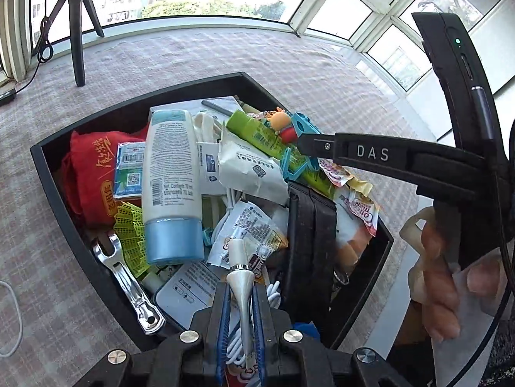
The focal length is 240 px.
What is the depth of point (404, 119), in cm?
75.2
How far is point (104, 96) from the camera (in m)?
0.260
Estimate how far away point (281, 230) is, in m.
0.208
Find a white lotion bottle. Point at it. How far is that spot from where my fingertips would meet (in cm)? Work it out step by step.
Where the fingertips would meet: at (242, 290), depth ≈ 13.1 cm
White lotion bottle: at (171, 191), depth ≈ 16.1 cm
Forward = object depth - fingertip depth = 16.1 - 13.1 = 3.0 cm
Right of the fingertips ≈ -5.0 cm
Down from the fingertips ≈ -6.1 cm
Distance = √(forward² + right² + down²) = √(3.0² + (-5.0)² + (-6.1)²) = 8.4 cm
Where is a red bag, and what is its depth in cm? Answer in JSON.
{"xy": [87, 168], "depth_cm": 18.0}
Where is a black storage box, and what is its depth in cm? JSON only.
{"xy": [128, 116], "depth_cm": 22.7}
